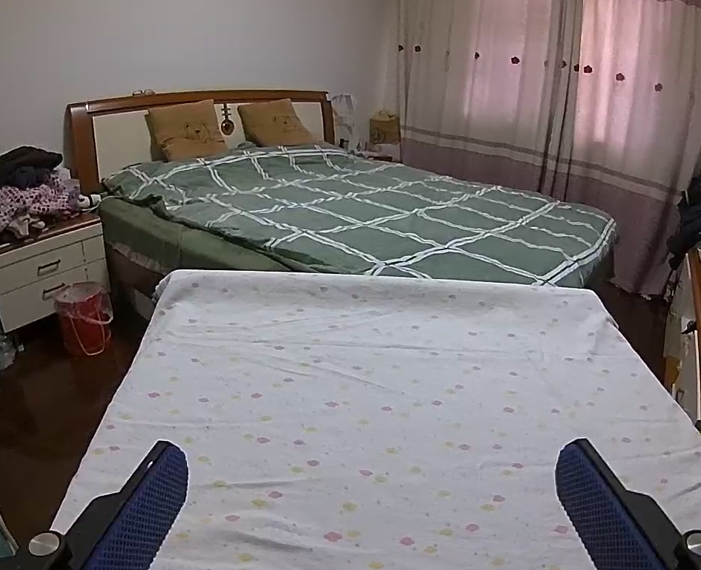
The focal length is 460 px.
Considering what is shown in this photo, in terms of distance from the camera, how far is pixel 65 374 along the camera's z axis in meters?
1.59

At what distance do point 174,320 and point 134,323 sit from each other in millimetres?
1639

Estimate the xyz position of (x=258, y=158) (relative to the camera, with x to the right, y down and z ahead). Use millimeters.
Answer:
(-507, -701, 2420)

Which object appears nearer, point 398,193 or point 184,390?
point 184,390

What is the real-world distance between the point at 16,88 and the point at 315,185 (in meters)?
1.65

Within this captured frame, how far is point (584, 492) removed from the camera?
8.9 centimetres

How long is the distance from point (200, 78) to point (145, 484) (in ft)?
9.32

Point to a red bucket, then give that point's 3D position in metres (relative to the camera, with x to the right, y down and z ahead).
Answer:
[83,320], at (-1.116, 0.129, 1.669)

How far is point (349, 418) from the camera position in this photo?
0.39m

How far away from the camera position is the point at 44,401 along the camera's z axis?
1418 mm

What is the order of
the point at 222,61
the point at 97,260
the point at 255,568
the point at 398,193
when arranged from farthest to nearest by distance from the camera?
the point at 222,61, the point at 398,193, the point at 97,260, the point at 255,568

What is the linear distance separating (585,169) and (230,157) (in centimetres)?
232.6

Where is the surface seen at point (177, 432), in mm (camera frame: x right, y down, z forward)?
(-150, 124, 358)

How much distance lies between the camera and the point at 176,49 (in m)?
2.27

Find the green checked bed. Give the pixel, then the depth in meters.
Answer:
(371,213), 1.778 meters

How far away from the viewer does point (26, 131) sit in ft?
5.75

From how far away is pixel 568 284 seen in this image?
1.27 meters

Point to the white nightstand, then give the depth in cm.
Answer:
[48, 272], 168.5 cm

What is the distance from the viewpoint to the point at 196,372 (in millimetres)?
442
